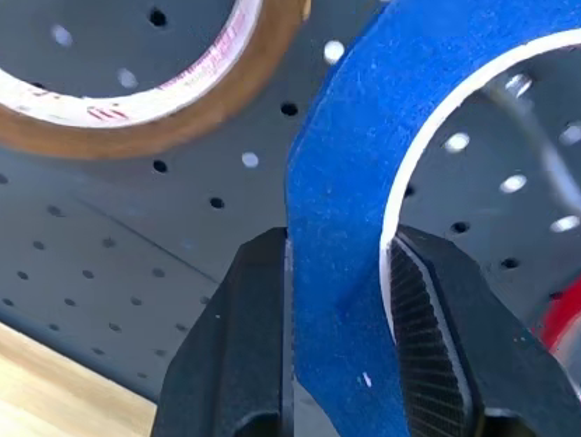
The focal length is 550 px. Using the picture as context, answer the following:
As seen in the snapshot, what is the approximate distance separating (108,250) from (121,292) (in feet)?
0.086

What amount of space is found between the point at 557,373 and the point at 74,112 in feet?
0.458

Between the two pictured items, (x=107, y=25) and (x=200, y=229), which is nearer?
(x=107, y=25)

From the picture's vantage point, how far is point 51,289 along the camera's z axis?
25.8cm

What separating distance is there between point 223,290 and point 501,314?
3.7cm

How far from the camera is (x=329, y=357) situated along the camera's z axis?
0.100m

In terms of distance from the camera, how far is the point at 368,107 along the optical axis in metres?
0.094

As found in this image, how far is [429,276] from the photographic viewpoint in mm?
82

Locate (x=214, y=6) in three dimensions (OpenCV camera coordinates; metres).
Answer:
(-0.021, -0.060, 0.154)

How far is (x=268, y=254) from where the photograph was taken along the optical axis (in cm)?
8.5

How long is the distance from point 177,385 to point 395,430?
0.054 meters

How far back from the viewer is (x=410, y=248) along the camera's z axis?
0.299 feet

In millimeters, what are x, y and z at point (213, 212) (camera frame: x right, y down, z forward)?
(-29, -2, 209)

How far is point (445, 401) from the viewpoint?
6.8 centimetres

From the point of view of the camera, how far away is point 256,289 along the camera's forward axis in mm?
76

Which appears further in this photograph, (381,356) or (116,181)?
(116,181)

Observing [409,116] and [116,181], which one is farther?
[116,181]
